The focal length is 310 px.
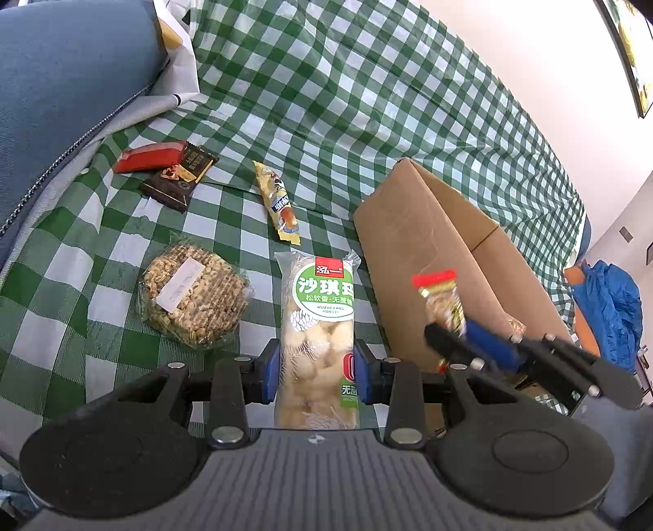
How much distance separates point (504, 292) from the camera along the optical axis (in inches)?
19.12

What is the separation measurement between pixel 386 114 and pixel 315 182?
0.858ft

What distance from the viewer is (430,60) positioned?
1.735ft

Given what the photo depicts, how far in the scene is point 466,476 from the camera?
4.4cm

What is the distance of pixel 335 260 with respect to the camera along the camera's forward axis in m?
0.175

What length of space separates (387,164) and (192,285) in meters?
0.560

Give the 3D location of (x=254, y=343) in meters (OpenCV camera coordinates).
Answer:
(-0.051, 0.057, 0.236)

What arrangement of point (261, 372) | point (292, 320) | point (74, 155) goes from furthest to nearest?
point (74, 155) → point (292, 320) → point (261, 372)

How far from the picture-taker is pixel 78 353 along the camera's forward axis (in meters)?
0.134

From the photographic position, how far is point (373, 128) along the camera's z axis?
580 millimetres

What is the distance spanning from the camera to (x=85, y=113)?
19.8 centimetres

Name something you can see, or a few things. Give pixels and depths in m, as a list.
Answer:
- small red-ended snack bar [439, 302]: 0.185 m
- green checked cloth [367, 102]: 0.555 m
- sachima pack [316, 327]: 0.150 m

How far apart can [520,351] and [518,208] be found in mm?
796

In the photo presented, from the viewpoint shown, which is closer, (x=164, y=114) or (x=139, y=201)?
(x=139, y=201)

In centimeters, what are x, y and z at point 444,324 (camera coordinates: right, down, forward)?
(8.1, 3.3, 18.2)

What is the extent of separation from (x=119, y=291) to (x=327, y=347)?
163 mm

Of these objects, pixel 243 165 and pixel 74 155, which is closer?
pixel 74 155

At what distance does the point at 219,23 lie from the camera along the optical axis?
375mm
